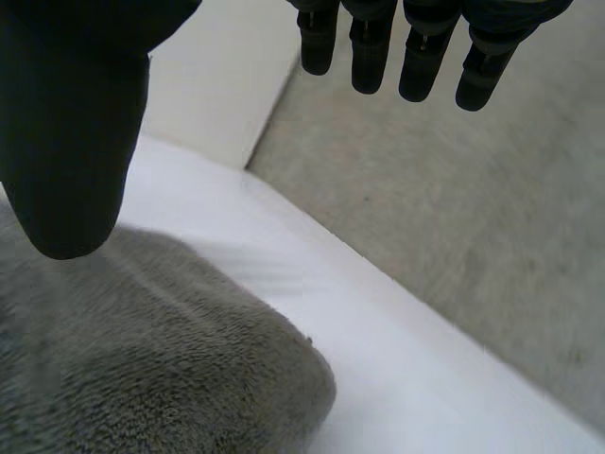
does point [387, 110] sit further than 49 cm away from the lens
Yes.

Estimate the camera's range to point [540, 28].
59.3 cm.

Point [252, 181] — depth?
89.0 cm.

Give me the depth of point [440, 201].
66.3 cm.

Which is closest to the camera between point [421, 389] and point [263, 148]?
Point [421, 389].

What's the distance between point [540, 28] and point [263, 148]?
62.0 cm.

